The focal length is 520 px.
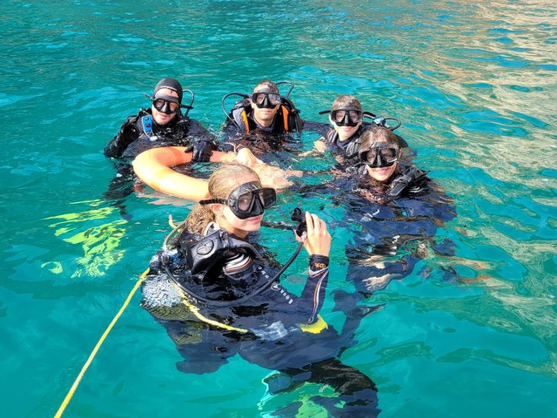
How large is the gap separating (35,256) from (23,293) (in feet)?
1.55

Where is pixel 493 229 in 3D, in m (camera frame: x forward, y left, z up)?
(4.69, -1.92, -0.18)

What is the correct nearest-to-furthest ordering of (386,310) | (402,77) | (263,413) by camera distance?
(263,413) → (386,310) → (402,77)

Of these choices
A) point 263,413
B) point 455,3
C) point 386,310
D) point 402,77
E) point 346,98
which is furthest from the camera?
point 455,3

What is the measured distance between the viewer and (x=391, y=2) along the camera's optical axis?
15.5 meters

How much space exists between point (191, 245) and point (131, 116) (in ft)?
11.5

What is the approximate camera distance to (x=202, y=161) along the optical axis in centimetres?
567

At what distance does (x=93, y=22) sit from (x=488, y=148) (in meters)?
9.90

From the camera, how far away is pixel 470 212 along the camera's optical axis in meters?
4.95

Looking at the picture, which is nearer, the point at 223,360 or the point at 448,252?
the point at 223,360

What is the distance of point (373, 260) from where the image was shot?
13.7 ft

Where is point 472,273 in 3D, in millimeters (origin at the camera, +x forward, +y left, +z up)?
(4091, -1515, -507)

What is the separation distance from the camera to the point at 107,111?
24.7 feet

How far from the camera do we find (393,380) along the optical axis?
3.18 m

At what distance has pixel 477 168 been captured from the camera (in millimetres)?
5843

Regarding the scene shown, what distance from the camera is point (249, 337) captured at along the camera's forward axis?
119 inches

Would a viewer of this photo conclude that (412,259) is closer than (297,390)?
No

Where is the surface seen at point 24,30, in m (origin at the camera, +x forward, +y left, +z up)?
(11.44, 5.57, 3.92)

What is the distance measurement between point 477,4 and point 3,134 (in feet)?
46.5

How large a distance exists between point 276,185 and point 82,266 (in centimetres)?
197

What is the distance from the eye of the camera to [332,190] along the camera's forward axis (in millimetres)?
5158

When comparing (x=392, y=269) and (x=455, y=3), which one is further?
(x=455, y=3)

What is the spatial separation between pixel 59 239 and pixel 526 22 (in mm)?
13184
